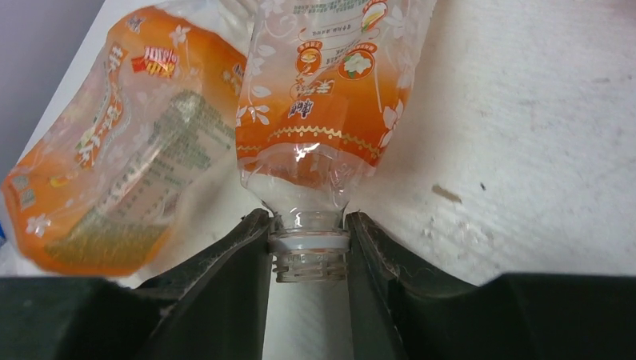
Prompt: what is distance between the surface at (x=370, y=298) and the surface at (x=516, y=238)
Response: Around 67 mm.

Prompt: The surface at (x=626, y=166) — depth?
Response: Around 112 mm.

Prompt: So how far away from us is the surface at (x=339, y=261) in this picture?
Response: Around 123 mm.

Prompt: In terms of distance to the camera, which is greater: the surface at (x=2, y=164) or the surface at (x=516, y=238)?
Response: The surface at (x=2, y=164).

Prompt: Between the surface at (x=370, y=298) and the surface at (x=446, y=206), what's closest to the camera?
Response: The surface at (x=370, y=298).

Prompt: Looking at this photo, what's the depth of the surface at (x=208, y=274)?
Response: Around 79 mm.

